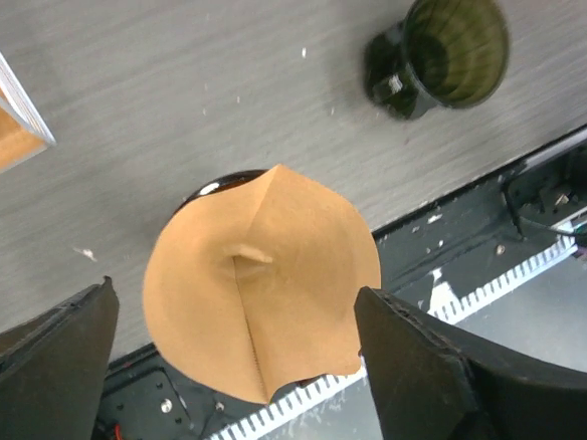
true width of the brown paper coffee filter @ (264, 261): 11 cm
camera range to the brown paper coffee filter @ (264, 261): 26 cm
